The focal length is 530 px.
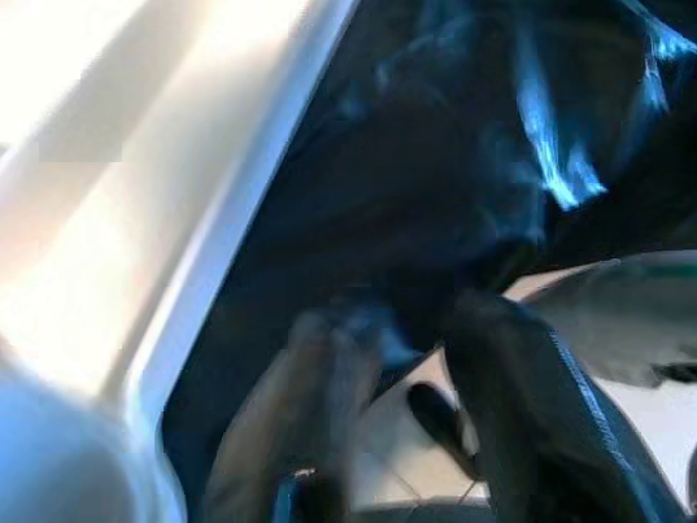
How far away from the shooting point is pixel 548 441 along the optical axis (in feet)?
0.199

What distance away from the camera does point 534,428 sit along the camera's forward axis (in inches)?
2.46

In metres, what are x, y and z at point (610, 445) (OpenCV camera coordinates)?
(0.031, 0.022, 0.059)

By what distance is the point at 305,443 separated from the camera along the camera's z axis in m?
0.063

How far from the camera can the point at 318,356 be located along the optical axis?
0.076m

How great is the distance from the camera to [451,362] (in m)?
0.095

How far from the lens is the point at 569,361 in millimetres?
71

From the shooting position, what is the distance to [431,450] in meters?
0.876

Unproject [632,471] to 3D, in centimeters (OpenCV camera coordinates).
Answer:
(3.2, 2.4, 5.7)

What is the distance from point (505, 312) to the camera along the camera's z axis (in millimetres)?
80

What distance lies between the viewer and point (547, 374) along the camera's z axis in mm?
67

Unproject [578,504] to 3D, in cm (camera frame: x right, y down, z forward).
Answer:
(2.6, 2.7, 5.7)
